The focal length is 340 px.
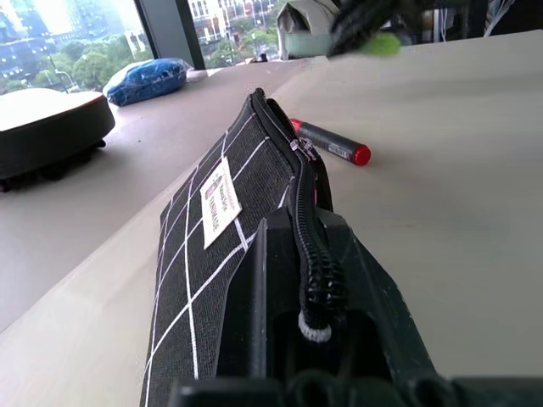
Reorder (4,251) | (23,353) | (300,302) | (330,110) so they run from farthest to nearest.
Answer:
(330,110) → (4,251) → (23,353) → (300,302)

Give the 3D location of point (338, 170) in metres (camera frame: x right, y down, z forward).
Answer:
(0.060, -0.031, 0.292)

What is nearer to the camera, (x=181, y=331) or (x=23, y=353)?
(x=181, y=331)

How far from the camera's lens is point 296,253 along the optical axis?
73 mm

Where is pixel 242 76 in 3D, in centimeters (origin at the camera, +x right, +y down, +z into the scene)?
(-5.7, -26.1, 66.9)

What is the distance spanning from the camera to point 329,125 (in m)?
0.371

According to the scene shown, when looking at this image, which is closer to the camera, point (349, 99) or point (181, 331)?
point (181, 331)

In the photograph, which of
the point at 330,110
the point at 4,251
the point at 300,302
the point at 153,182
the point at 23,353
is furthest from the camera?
the point at 330,110

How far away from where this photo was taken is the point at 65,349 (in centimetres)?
18.5

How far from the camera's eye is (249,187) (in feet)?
0.471

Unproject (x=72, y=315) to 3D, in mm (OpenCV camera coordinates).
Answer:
(-124, 69, 206)

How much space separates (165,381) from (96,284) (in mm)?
128

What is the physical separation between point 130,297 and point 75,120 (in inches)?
9.91

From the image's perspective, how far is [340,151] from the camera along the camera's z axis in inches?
11.46

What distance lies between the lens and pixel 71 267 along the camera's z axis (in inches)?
9.69

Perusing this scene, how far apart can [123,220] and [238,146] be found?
0.166 metres

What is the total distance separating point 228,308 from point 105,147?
0.459m

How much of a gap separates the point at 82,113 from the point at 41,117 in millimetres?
41

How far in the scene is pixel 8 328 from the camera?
20.6cm

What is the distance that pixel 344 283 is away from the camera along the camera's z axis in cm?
6.3

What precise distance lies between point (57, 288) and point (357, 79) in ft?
1.530

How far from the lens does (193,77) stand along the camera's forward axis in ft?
2.440

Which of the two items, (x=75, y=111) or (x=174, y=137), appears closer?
(x=75, y=111)
